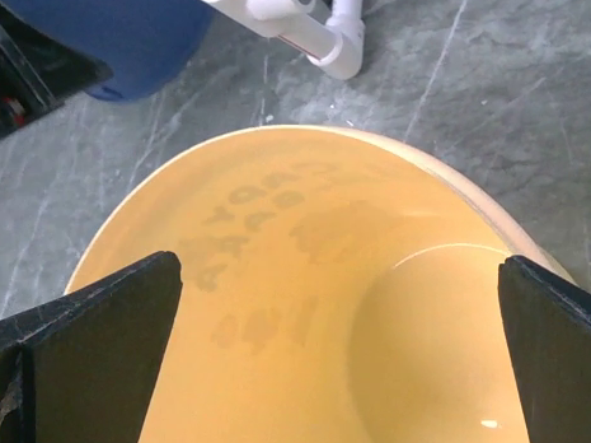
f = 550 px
[INFO] the bucket seen at [336, 396] approach depth from the gripper tips: 4.3 centimeters
[INFO] sideways move to the bucket seen at [336, 396]: 0.9 centimeters to the left
